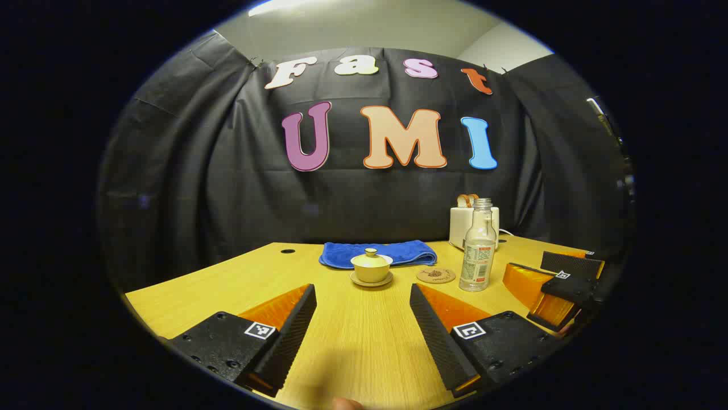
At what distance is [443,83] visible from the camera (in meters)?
0.672

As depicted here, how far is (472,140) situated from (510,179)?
0.287 meters

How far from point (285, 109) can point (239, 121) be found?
26.2 centimetres

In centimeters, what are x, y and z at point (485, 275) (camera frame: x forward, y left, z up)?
(25.4, -22.2, -13.5)

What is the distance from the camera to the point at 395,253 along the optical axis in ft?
1.631

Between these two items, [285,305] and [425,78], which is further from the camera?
[425,78]

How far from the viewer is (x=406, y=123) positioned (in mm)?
674

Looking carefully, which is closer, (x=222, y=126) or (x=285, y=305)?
(x=285, y=305)

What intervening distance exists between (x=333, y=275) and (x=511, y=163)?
95.9cm

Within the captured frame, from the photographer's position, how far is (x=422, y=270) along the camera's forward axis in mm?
408

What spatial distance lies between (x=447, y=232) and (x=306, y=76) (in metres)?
1.109

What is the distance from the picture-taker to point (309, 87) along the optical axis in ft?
2.223

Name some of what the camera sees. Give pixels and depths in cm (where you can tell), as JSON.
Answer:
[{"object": "cream lidded teacup", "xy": [371, 266], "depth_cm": 31.8}, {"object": "white toaster", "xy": [462, 225], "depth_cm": 55.1}, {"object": "wooden table", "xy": [352, 336], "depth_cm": 18.1}, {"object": "round cork coaster", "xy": [435, 275], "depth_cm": 36.6}, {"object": "clear uncapped water bottle", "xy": [478, 247]}]

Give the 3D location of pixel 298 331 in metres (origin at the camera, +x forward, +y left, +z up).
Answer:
(0.082, 0.039, -0.084)

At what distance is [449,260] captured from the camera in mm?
469

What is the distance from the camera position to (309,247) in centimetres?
68.4

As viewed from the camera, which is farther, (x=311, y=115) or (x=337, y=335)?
(x=311, y=115)

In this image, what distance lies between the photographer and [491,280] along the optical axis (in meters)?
0.291
